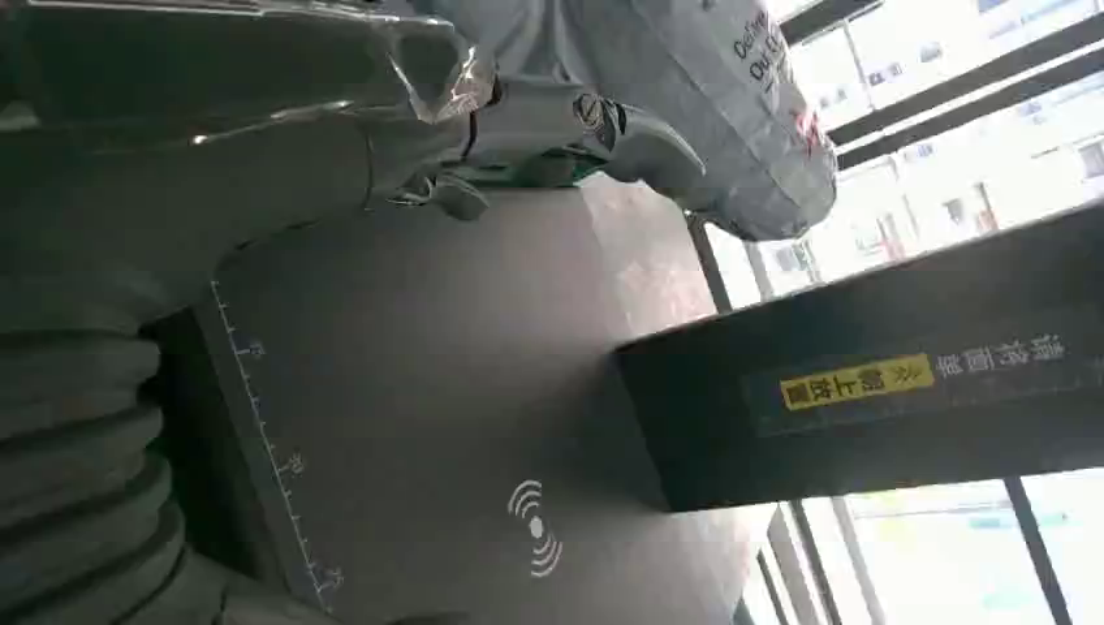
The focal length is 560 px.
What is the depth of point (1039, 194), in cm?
226.1
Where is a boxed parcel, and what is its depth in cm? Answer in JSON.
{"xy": [729, 104], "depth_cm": 20.4}
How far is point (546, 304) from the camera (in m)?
0.414
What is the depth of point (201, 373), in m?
0.193
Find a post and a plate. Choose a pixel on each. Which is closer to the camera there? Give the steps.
Post: pixel (885, 378), depth ≈ 34.3 cm
Plate: pixel (456, 392), depth ≈ 30.6 cm
Compare the depths: 30.6 < 34.3
Closer: plate
